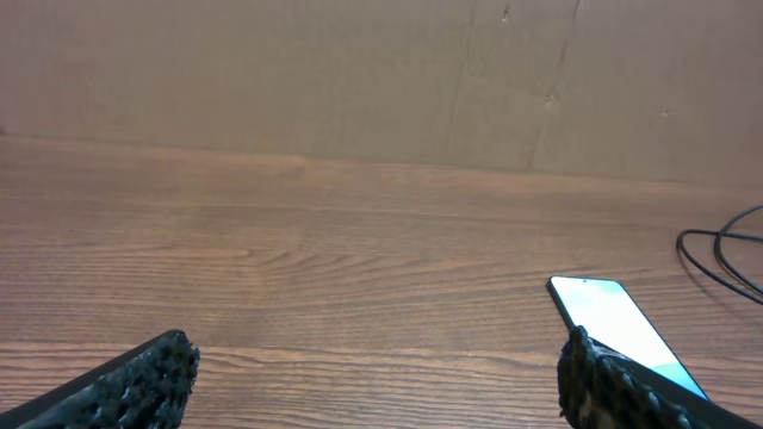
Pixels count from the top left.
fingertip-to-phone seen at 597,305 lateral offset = 202mm to the right
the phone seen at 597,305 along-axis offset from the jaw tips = 216mm
